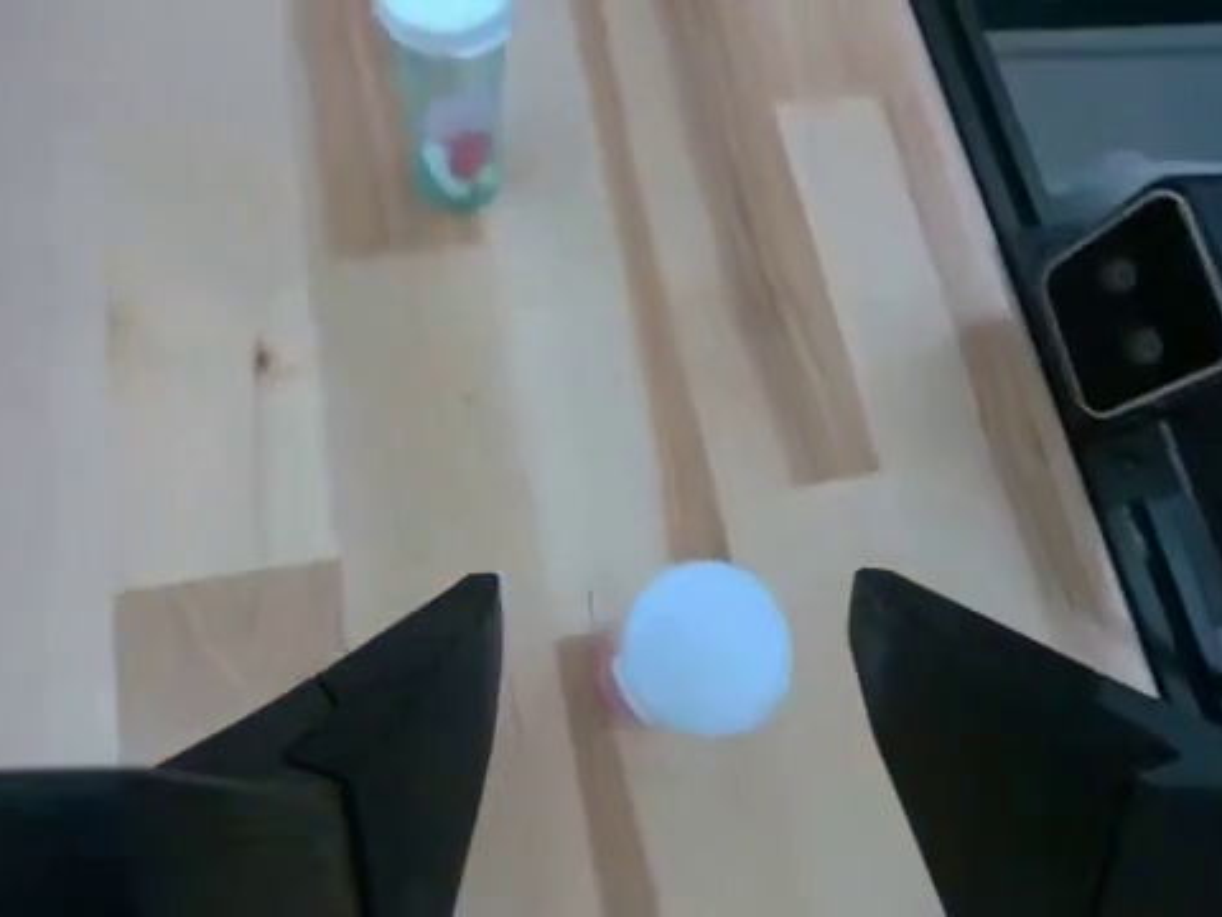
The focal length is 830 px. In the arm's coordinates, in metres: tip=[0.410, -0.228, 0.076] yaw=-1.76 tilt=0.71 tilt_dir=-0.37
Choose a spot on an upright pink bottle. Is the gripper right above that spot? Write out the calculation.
Upright pink bottle: pixel (701, 648)
Spot straight below the gripper: (653, 629)
Offset right in the image ≈ 0.008 m
Offset up in the image ≈ -0.003 m
Image right, in the arm's axes = (cos(yaw), sin(yaw)) = (cos(-1.76), sin(-1.76)) = (-0.188, -0.982)
Image up, in the arm's axes = (-sin(yaw), cos(yaw)) = (0.982, -0.188)
Move = offset right · image right + offset up · image up = 0.008 · (-0.188, -0.982) + (-0.003) · (0.982, -0.188) = (-0.004, -0.007) m
Target = tip + move = (0.410, -0.228) + (-0.004, -0.007) = (0.406, -0.235) m
Length of the move = √((-0.004)² + (-0.007)²) = 0.008 m
Lined up (within 0.02 m)? 0.008 < 0.02, so yes
